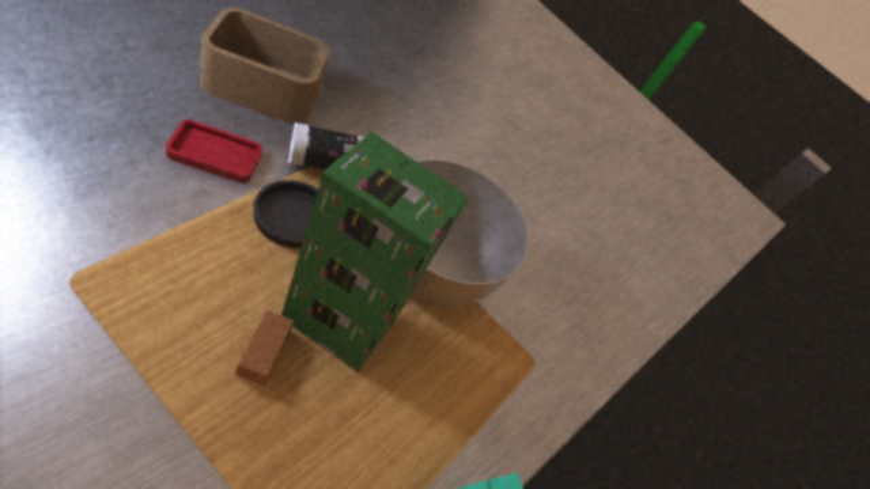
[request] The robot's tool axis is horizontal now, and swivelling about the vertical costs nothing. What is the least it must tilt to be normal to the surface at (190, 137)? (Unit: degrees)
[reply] 89 deg
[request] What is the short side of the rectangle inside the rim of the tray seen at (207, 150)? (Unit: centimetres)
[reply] 5.2cm
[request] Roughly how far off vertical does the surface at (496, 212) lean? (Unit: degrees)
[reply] 8 deg
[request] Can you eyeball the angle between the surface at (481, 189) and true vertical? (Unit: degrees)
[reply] 4 deg
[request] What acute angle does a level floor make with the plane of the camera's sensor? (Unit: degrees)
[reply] 43 deg
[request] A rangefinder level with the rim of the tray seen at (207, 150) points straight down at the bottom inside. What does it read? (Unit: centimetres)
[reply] 0.8cm
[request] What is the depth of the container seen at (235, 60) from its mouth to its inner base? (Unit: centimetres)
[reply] 6.3cm
